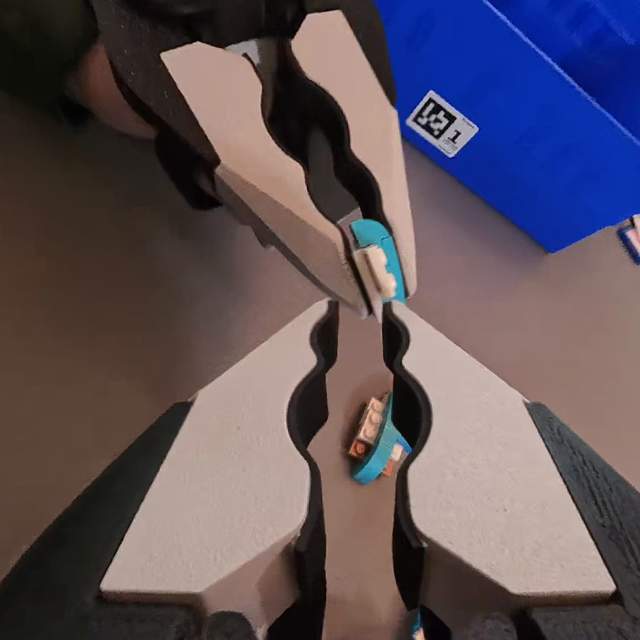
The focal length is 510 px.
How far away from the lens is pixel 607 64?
0.442 metres

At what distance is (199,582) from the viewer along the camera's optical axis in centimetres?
6.5

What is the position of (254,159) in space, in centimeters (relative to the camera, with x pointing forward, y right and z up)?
(16.4, -1.9, 4.8)

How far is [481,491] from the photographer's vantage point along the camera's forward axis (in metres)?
0.074

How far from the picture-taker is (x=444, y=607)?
0.226ft

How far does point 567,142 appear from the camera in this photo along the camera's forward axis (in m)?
0.306

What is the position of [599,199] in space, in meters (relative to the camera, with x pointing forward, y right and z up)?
(0.328, 0.187, 0.078)

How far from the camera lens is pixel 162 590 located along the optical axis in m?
0.064

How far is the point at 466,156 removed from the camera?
1.143 ft

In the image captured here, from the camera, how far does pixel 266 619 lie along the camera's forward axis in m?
0.071

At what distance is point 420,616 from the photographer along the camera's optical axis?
0.214 m
